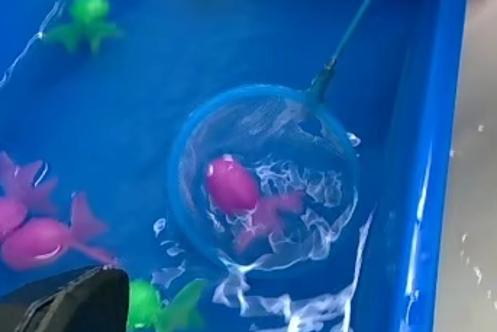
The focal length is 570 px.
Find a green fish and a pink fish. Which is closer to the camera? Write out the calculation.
Green fish: at (90, 23), depth ≈ 25.7 cm
Pink fish: at (232, 186), depth ≈ 20.3 cm
Comparison: 20.3 < 25.7
Closer to the camera: pink fish
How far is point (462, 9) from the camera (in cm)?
21.8
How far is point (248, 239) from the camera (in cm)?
20.5
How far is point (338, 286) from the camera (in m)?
0.20
